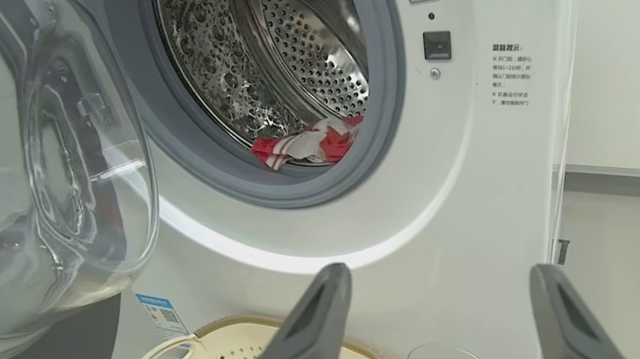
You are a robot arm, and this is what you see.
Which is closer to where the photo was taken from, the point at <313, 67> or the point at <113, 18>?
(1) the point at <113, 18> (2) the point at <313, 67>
(1) the point at <113, 18>

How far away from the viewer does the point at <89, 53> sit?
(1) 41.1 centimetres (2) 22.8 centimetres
(1) 41.1 centimetres

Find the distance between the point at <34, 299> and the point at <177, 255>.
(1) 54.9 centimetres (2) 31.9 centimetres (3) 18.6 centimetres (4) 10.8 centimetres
(2) 31.9 centimetres

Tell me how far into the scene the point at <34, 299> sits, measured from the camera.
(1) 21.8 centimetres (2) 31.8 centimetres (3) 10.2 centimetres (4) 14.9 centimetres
(2) 31.8 centimetres

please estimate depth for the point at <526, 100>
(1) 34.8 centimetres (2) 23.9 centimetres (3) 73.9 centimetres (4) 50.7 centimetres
(1) 34.8 centimetres

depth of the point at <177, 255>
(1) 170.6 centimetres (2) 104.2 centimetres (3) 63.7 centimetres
(3) 63.7 centimetres

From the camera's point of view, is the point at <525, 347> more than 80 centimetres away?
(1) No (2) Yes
(1) No

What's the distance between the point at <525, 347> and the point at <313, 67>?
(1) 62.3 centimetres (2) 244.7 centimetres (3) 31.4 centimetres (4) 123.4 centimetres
(1) 62.3 centimetres

